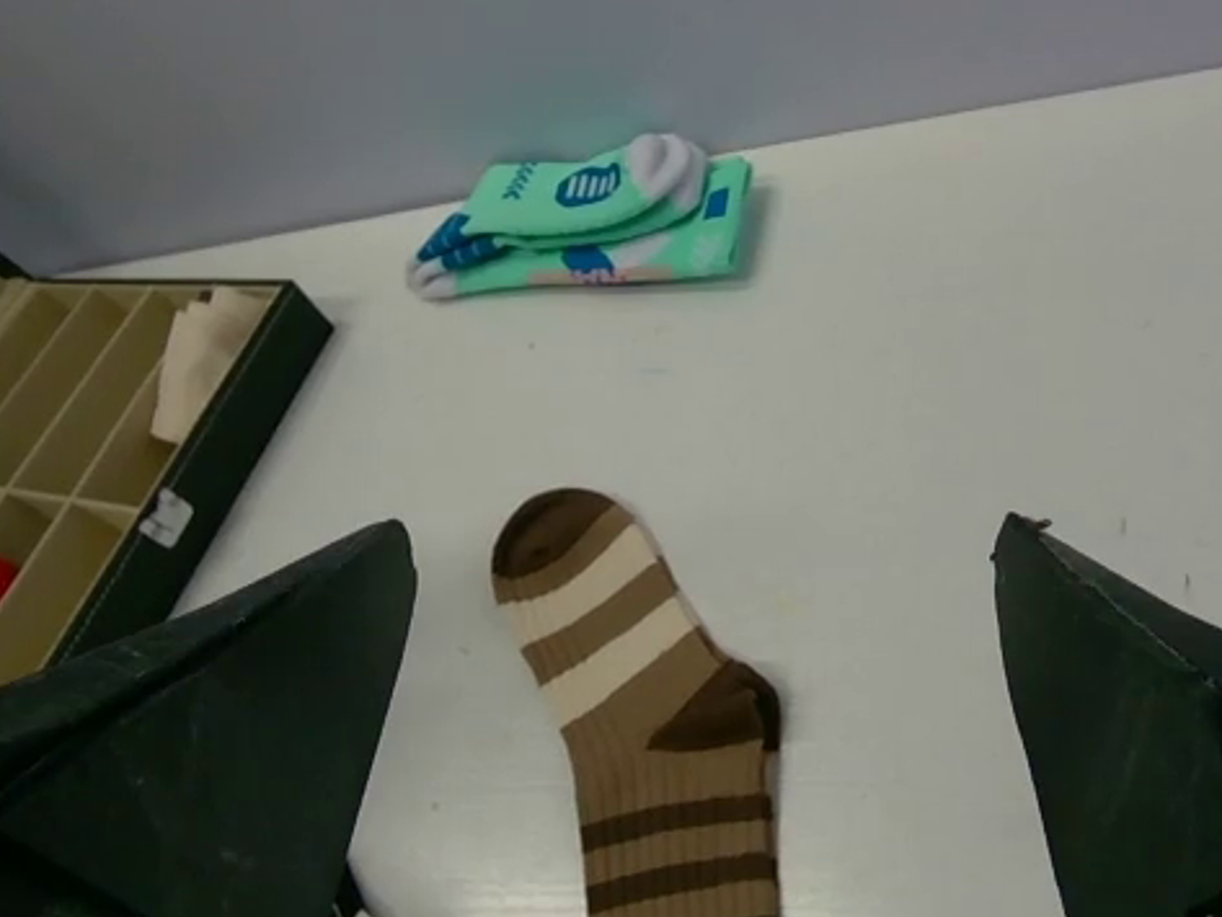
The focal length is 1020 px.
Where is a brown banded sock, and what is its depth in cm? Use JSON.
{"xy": [670, 724], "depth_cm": 44.2}
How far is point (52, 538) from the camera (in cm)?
57.1
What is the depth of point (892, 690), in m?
0.43
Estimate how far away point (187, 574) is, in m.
0.58
